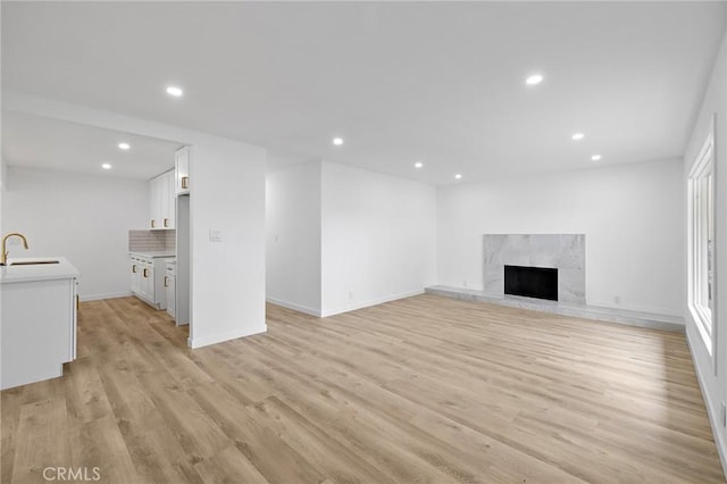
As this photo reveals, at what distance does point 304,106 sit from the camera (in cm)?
302

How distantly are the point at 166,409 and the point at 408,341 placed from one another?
2577 millimetres

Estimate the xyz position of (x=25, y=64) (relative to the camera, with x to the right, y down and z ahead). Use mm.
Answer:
(-2401, -1263, 2275)

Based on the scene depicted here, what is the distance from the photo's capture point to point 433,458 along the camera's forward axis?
1.87 metres

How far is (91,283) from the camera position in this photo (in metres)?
6.21

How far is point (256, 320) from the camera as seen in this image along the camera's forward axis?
427 cm

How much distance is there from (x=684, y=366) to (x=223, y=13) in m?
4.92

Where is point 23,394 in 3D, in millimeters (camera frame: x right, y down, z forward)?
(-2743, 1232, 2582)

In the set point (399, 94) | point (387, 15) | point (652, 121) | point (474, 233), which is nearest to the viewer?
point (387, 15)

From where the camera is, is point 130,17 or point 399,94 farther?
point 399,94

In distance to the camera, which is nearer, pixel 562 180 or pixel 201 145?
pixel 201 145

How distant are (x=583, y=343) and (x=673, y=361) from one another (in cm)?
79

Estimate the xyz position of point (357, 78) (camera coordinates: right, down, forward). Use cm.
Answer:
(-5, -126, 248)

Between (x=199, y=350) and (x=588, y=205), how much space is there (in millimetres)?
6428

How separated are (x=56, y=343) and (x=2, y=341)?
1.11 ft

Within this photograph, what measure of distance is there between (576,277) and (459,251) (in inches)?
90.7

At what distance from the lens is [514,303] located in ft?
19.4

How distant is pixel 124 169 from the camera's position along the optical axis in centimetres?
565

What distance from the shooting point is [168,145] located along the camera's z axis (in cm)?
386

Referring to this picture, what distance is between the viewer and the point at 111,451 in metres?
1.91

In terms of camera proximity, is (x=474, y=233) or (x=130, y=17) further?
(x=474, y=233)

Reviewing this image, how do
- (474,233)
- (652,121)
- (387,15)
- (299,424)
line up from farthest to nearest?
(474,233) > (652,121) > (299,424) > (387,15)

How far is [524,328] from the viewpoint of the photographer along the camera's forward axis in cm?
454
